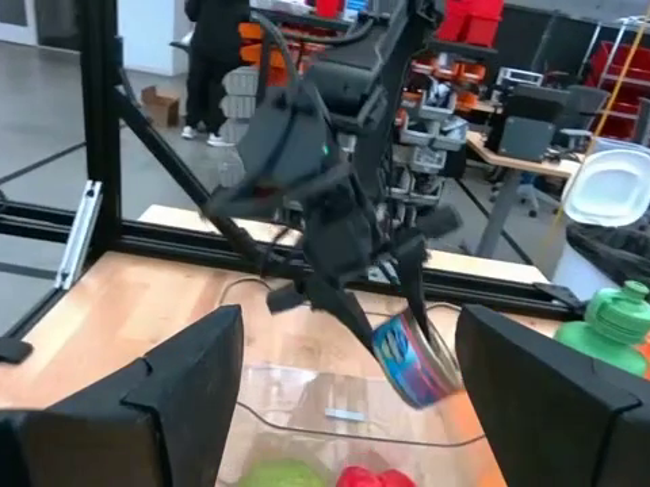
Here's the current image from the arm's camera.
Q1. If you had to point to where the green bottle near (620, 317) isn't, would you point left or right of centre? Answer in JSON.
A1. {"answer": "left"}

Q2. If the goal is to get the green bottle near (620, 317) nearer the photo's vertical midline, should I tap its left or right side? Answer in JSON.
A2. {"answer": "right"}

